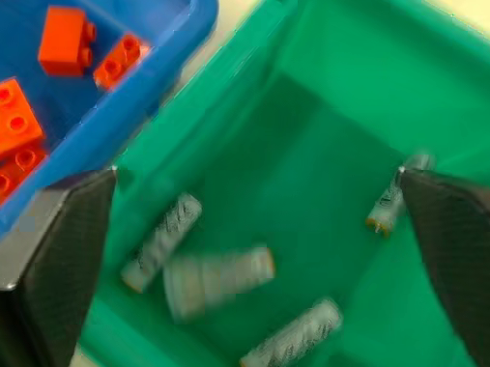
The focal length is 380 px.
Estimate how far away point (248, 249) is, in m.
0.191
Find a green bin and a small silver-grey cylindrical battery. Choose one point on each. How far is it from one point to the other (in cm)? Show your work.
Green bin: pixel (341, 129), depth: about 21.7 cm
Small silver-grey cylindrical battery: pixel (141, 269), depth: about 17.4 cm
Difference across the image: about 12.6 cm
Depth difference = 21.7 - 17.4 = 4.3 cm
Straight-line distance = sqrt(difference across the image^2 + depth difference^2) = sqrt(12.6^2 + 4.3^2) = 13.3 cm
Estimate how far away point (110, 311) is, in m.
0.118
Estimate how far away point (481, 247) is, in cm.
6.9
